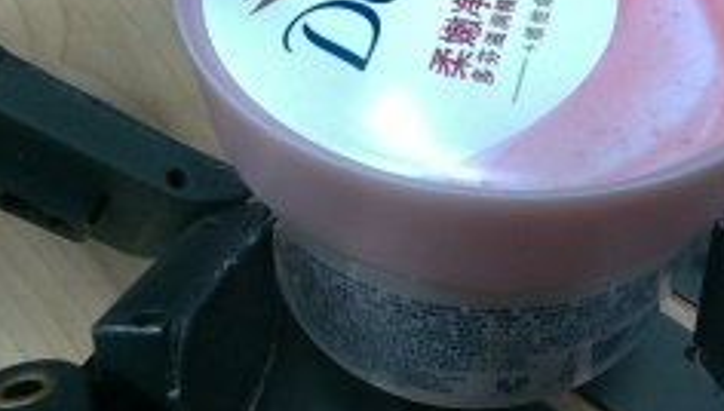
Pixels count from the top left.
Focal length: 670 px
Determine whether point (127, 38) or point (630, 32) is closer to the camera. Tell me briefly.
Point (630, 32), by the look of it.
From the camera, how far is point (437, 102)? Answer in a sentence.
The camera is 70 mm from point (437, 102).
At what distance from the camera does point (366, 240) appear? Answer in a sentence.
Point (366, 240) sits about 74 mm away.
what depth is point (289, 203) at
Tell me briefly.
Approximately 79 mm.
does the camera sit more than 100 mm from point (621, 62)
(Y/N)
N.
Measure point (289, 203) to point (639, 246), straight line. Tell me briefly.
About 40 mm.
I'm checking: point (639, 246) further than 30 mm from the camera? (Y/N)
Y.
